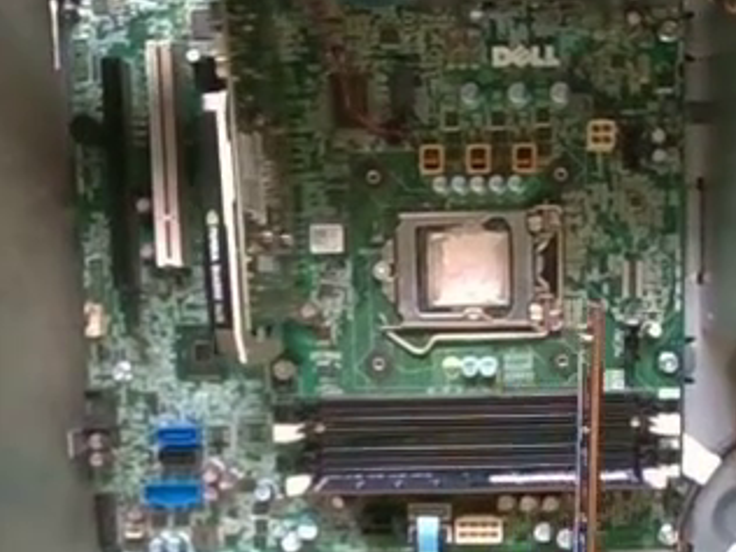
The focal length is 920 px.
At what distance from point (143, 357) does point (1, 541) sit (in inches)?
3.68

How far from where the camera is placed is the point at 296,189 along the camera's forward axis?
0.387m

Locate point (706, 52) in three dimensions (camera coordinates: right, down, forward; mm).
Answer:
(137, -91, 366)

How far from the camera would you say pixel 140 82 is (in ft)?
1.285

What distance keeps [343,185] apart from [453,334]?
0.244 ft

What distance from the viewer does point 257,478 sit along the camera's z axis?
38.8cm

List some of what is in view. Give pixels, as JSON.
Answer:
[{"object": "stick", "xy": [592, 443]}]

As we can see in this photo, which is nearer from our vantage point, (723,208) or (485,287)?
(723,208)

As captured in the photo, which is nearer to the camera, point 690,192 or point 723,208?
point 723,208

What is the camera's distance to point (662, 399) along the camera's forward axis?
13.84 inches

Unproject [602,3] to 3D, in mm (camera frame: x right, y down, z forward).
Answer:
(93, -108, 368)

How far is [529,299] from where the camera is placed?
0.367 m

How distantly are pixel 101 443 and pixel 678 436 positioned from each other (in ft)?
0.768

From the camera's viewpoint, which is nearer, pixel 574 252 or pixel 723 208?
pixel 723 208

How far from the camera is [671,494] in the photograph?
362 mm

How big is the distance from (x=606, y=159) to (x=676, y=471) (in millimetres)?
131

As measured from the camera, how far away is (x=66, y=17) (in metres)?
0.398

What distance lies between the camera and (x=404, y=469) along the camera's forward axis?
1.215 ft
